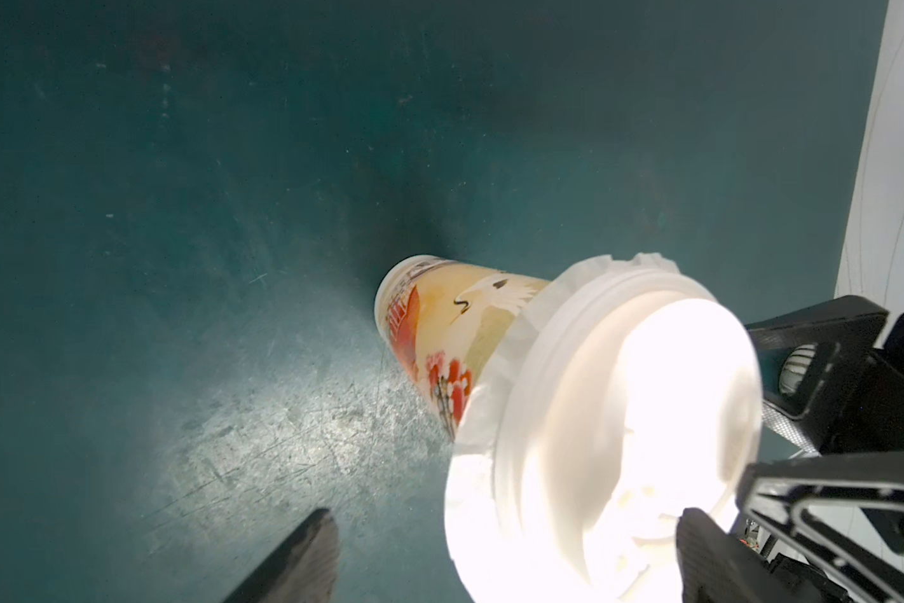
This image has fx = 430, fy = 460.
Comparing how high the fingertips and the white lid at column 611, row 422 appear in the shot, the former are lower.
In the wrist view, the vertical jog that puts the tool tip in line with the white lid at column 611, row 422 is 1.9 centimetres up.
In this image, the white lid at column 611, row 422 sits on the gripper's right.
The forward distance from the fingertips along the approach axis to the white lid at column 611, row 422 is 1.5 centimetres.
